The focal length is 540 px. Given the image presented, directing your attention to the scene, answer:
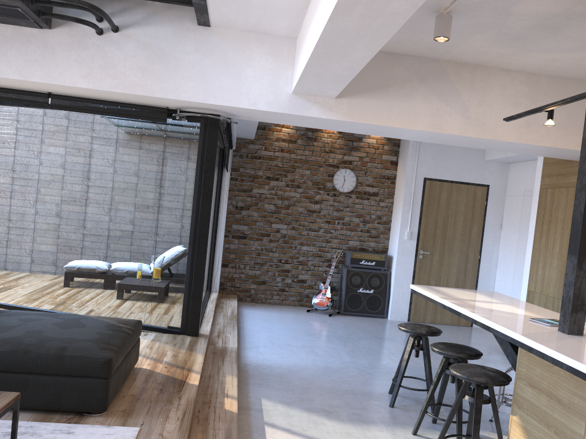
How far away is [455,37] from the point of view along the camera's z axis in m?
4.06

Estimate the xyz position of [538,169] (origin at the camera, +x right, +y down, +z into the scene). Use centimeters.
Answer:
(282, -58, 622)

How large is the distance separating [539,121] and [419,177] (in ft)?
10.3

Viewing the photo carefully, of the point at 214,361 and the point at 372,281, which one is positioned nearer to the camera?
the point at 214,361

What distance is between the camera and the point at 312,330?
6.67 meters

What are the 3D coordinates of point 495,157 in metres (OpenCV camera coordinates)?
(2.85, -0.87, 7.63)

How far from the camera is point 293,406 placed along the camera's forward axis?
4.02 meters

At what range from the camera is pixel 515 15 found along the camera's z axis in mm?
3529

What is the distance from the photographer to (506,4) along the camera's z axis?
3.39m

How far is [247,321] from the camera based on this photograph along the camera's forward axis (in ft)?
22.5

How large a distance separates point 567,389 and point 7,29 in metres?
4.54

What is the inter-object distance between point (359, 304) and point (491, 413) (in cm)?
370

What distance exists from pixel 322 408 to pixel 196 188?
225 centimetres

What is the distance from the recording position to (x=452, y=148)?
26.0 feet

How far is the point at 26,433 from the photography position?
2714 millimetres

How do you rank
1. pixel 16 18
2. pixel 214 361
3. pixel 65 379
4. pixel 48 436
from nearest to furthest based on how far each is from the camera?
pixel 48 436 → pixel 65 379 → pixel 16 18 → pixel 214 361

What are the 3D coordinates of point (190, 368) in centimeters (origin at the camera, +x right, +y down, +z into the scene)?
(-77, 112, 405)

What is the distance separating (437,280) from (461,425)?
179 inches

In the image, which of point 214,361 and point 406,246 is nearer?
point 214,361

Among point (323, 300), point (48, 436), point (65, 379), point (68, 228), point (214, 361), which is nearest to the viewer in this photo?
point (48, 436)

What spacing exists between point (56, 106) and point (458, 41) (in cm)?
340

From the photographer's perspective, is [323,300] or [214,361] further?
[323,300]

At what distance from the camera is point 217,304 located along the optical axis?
722cm
